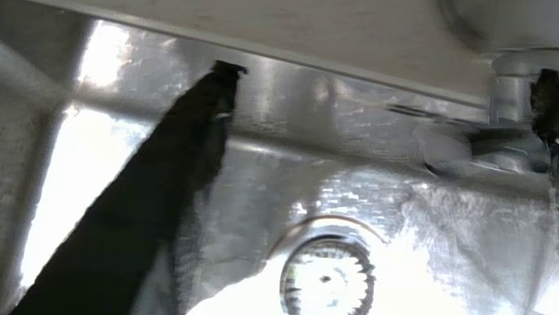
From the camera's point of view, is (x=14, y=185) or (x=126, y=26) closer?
(x=126, y=26)

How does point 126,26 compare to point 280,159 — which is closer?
point 126,26

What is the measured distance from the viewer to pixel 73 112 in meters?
0.392

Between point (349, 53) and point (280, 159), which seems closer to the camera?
point (349, 53)

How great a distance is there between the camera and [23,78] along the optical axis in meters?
0.327

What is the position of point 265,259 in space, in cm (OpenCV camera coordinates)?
(-0.9, 8.0, 40.5)

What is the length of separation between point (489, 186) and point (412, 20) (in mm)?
248

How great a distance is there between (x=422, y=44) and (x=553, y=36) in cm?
8.9

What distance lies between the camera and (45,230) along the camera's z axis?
0.390 meters

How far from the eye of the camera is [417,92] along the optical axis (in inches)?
8.70

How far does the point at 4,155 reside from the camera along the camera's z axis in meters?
0.357

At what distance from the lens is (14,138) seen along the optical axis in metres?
0.361

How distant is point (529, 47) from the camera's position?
13.5cm

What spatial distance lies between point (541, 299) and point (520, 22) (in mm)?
363

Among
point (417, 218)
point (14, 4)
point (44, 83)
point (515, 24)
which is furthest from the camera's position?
point (417, 218)

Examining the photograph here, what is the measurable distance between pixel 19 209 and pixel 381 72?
29.0 centimetres

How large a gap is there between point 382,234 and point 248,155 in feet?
0.412

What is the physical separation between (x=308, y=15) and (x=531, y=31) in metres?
0.103

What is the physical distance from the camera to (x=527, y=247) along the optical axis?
1.386 ft

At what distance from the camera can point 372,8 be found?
21.6 centimetres

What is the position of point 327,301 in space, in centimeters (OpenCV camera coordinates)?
(4.0, 11.4, 40.7)

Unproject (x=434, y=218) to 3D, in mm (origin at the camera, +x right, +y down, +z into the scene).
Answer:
(130, 51, 415)

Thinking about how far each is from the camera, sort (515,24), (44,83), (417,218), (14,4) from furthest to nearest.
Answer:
(417,218) → (44,83) → (14,4) → (515,24)
